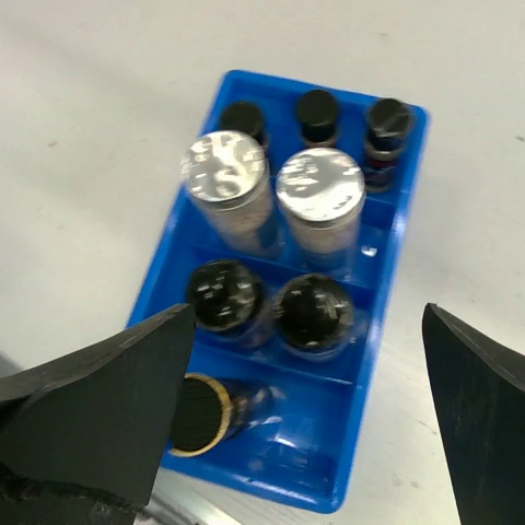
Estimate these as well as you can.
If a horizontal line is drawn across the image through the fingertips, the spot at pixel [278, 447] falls below it.
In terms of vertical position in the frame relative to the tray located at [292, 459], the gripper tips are further up.
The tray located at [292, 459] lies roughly 0.283 m from the fingertips.
